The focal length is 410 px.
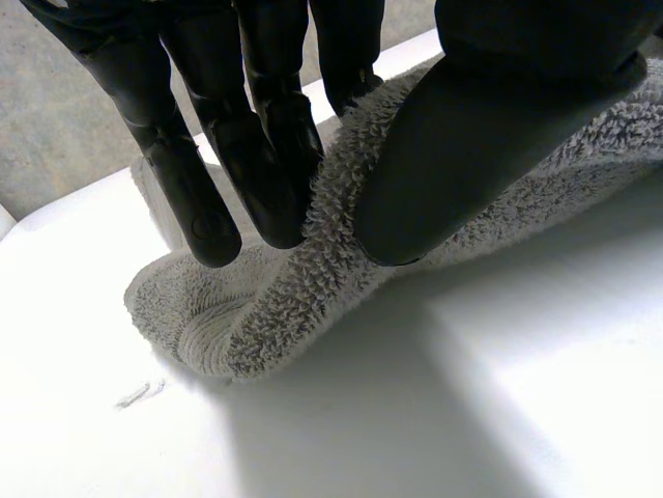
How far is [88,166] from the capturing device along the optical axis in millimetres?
659

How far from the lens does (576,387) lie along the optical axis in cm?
13.1

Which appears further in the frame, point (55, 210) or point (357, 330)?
point (55, 210)

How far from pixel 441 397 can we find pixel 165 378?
12.9cm

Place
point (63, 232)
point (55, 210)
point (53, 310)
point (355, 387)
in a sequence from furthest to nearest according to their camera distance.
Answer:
point (55, 210) > point (63, 232) > point (53, 310) > point (355, 387)

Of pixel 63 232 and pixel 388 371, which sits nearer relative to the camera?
pixel 388 371

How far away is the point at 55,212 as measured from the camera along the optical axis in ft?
1.953

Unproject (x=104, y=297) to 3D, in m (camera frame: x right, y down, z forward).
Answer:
(-0.171, 0.034, 0.303)

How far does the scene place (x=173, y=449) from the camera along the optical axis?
0.160 m

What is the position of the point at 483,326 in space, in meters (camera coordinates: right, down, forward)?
(0.059, 0.029, 0.159)

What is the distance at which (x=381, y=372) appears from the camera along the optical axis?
0.157 meters

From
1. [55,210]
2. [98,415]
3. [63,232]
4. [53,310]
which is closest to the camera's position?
[98,415]

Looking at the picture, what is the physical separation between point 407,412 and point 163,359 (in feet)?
0.437

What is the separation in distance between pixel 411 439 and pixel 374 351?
0.040 m

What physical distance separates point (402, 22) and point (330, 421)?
29.35 inches

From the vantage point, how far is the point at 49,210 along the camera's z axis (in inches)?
24.48

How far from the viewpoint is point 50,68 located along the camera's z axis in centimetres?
58.8

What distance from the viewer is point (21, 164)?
0.628 meters

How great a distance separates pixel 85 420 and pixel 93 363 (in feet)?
0.152

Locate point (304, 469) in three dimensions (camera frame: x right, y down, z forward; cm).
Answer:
(-1.0, 7.3, 13.5)

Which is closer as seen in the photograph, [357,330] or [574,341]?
[574,341]

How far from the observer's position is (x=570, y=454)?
11.6 cm

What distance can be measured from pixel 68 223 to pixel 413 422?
0.540m
